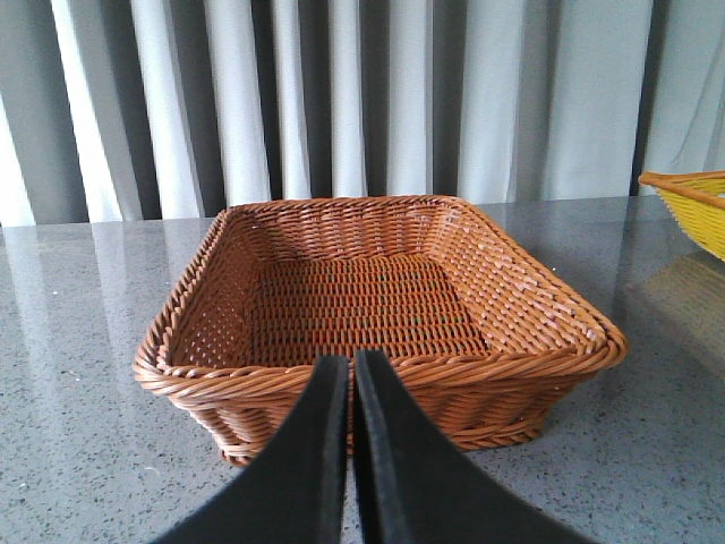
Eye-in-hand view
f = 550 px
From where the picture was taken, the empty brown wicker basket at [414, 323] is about 424mm away.
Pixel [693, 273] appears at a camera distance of 523mm.
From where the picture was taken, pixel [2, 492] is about 274mm away.
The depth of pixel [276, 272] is 524mm.
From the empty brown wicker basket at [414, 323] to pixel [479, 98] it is 437mm.
